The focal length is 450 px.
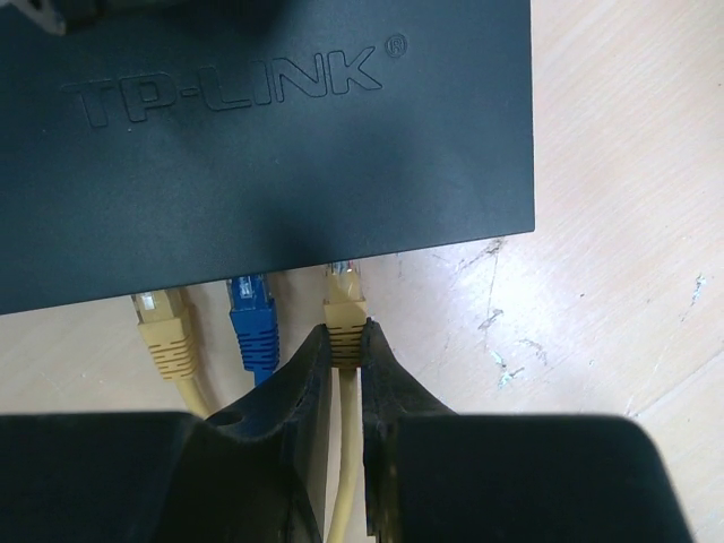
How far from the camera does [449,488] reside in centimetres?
3.0

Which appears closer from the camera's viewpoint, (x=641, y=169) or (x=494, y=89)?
(x=494, y=89)

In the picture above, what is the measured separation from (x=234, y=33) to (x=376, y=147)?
1.77 inches

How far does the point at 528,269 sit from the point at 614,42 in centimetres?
7.9

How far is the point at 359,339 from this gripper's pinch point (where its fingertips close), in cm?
1.8

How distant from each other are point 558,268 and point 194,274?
125 millimetres

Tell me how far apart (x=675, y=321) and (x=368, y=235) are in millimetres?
136

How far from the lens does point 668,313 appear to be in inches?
6.85

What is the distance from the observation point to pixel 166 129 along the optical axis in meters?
0.113

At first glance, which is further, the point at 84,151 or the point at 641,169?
the point at 641,169

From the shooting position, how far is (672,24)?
14.4 cm

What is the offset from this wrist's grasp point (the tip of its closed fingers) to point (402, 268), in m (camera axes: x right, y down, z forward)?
(0.018, -0.021, 0.007)

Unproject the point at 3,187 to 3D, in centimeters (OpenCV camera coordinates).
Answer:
(-9.2, -2.2, 11.3)

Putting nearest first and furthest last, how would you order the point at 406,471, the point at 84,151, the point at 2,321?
1. the point at 406,471
2. the point at 84,151
3. the point at 2,321

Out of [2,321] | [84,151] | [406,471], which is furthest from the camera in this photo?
[2,321]

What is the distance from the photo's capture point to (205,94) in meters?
0.112

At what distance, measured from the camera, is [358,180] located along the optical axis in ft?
0.398

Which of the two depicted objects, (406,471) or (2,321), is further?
(2,321)

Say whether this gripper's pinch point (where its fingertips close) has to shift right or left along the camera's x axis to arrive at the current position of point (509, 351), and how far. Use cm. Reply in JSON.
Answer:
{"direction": "right", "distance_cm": 6.1}

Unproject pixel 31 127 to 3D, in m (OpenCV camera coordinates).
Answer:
(-0.083, -0.037, 0.110)

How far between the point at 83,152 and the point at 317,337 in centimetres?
7.7

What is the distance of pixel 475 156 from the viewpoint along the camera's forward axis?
0.123 metres

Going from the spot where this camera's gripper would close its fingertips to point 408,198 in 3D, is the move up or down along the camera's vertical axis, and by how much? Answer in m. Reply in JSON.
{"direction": "up", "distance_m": 0.040}

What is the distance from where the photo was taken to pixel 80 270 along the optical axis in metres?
0.121

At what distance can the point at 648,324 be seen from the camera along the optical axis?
17.4cm

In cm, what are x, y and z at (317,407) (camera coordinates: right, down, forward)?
(-0.8, 2.4, 7.9)

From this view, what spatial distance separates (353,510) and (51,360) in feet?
0.450
